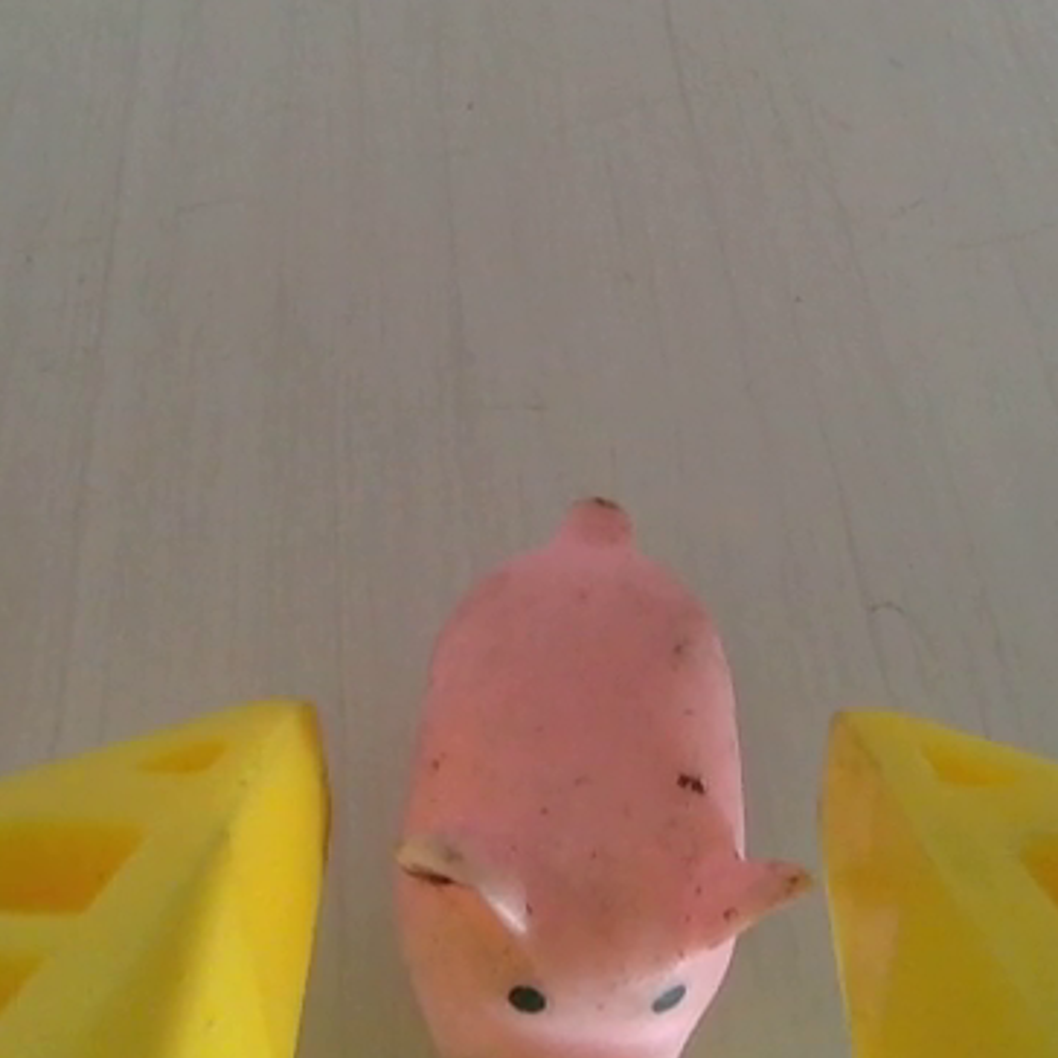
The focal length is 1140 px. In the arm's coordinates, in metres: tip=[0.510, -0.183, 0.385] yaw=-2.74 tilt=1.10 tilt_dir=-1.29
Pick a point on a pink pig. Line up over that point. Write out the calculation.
Pink pig: at (568, 838)
Spot straight below the gripper: (580, 765)
Offset right in the image ≈ -0.002 m
Offset up in the image ≈ -0.008 m
Image right, in the arm's axes = (cos(yaw), sin(yaw)) = (cos(-2.74), sin(-2.74)) = (-0.920, -0.391)
Image up, in the arm's axes = (-sin(yaw), cos(yaw)) = (0.391, -0.920)
Move = offset right × image right + offset up × image up = -0.002 × (-0.920, -0.391) + (-0.008) × (0.391, -0.920) = (-0.001, 0.008) m
New position = tip + move = (0.510, -0.183) + (-0.001, 0.008) = (0.509, -0.175) m
Length of the move = √((-0.001)² + 0.008²) = 0.008 m
Already lined up (within 0.02 m)? 0.008 < 0.02, so yes
